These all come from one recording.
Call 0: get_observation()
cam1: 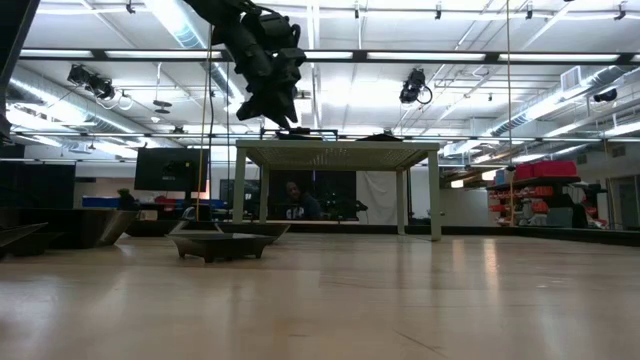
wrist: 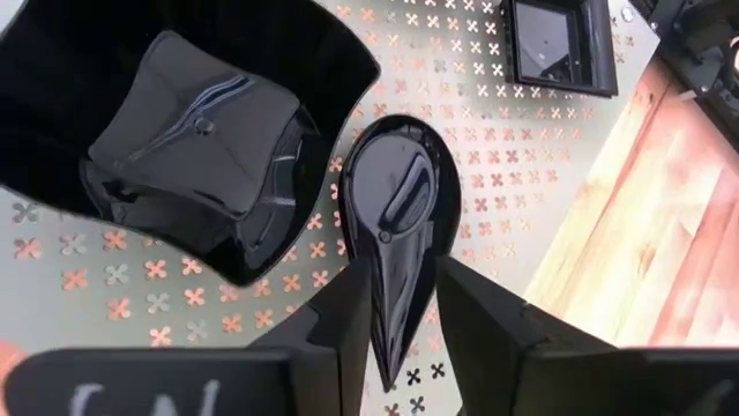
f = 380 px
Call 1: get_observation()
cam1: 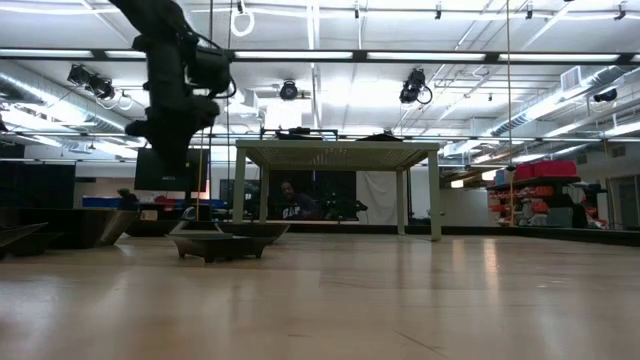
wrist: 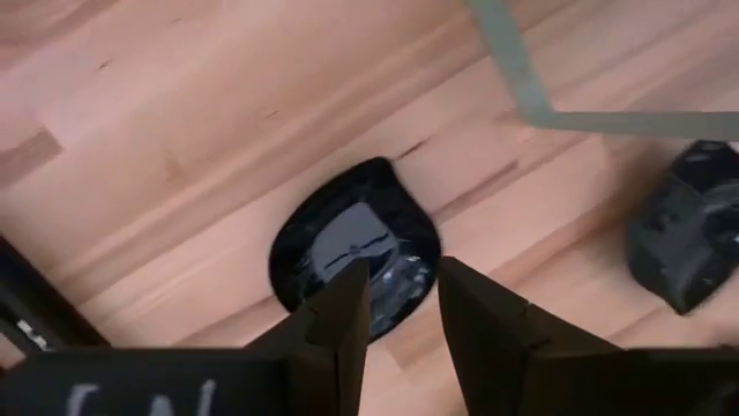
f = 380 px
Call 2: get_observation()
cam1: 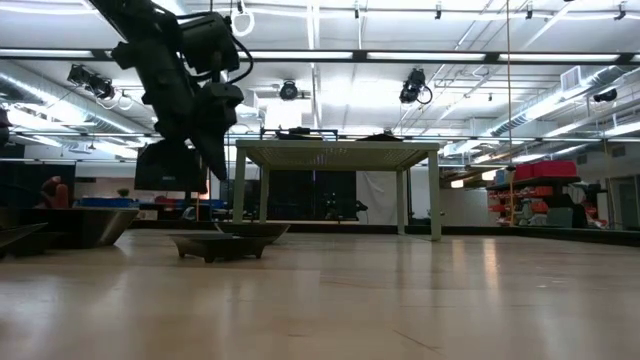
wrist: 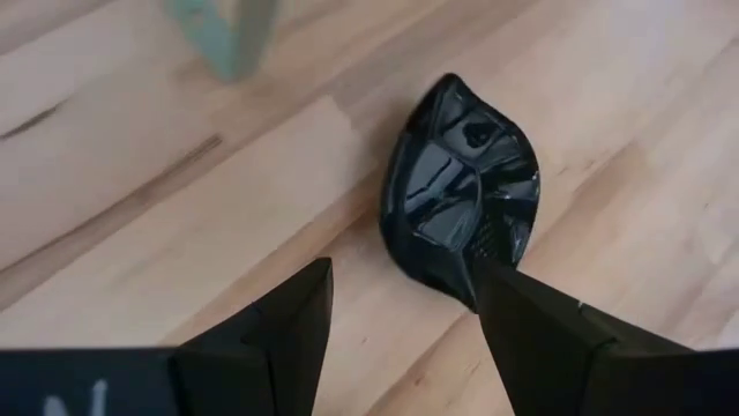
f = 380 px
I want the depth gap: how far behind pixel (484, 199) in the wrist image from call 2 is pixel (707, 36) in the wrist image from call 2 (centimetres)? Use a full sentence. Pixel (707, 36) in the wrist image from call 2 is farther from the camera than pixel (484, 199) in the wrist image from call 2 by 10.2cm.
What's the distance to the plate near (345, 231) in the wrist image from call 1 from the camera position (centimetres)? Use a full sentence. The picture puts the plate near (345, 231) in the wrist image from call 1 at a depth of 18.6cm.
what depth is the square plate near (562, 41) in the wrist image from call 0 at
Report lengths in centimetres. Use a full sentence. Along the camera's viewing axis, the square plate near (562, 41) in the wrist image from call 0 is 18.7cm out.
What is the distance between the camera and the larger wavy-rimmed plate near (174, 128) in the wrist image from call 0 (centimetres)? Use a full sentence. The picture puts the larger wavy-rimmed plate near (174, 128) in the wrist image from call 0 at a depth of 11.8cm.
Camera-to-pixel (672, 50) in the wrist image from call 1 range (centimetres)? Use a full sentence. The range from the camera to pixel (672, 50) in the wrist image from call 1 is 21.0cm.
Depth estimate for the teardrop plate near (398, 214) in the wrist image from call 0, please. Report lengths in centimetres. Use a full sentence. The z-distance from the camera to the teardrop plate near (398, 214) in the wrist image from call 0 is 14.0cm.
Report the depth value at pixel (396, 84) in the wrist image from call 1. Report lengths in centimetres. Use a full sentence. Pixel (396, 84) in the wrist image from call 1 lies at roughly 19.6cm from the camera.
